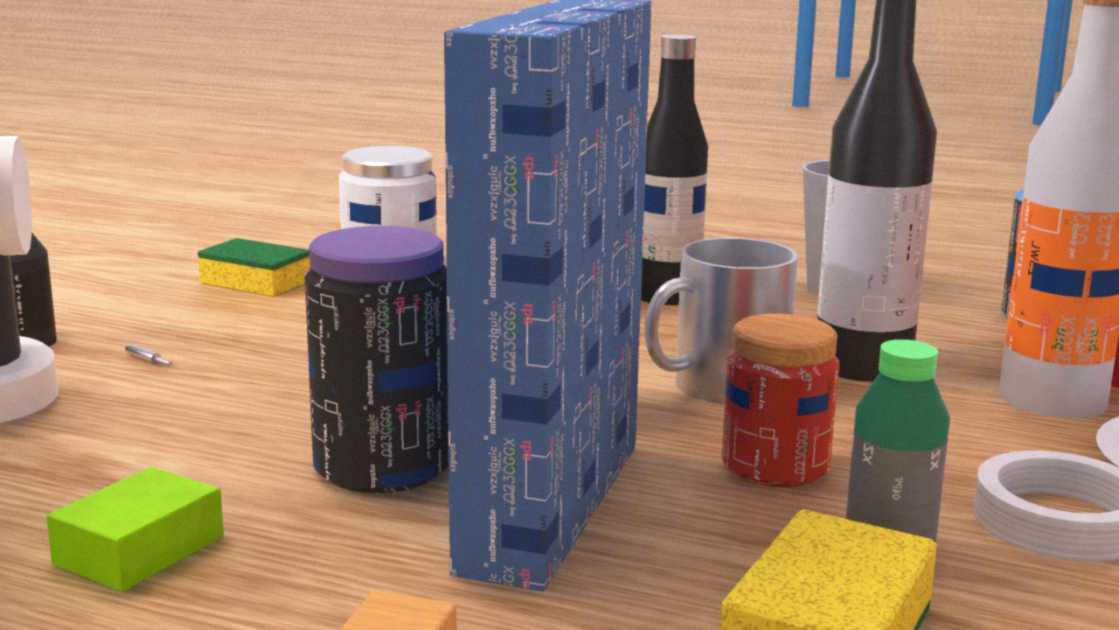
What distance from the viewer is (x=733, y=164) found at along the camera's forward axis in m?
1.788

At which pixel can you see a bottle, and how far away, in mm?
(900, 444), 723 mm

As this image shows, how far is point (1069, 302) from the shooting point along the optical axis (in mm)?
937

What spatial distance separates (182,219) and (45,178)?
11.39 inches

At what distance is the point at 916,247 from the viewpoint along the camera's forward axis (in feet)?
3.287

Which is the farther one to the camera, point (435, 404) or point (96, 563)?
point (435, 404)

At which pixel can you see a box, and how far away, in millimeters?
(542, 276), 665 millimeters

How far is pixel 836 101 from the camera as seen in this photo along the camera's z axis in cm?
230.0

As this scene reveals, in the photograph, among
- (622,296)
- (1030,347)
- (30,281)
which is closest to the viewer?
(622,296)

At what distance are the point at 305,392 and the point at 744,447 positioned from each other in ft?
1.096

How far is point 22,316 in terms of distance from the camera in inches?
41.26

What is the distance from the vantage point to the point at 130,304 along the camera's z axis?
3.867ft

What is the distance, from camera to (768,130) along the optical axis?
2.023m

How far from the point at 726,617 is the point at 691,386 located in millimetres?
365

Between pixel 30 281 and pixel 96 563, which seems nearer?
pixel 96 563

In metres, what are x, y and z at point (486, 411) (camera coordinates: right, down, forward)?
(-0.038, 0.050, 0.697)

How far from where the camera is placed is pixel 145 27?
317.8 cm

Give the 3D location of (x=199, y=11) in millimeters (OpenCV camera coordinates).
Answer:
(-941, -792, 3539)

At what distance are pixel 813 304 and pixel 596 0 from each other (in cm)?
48.5
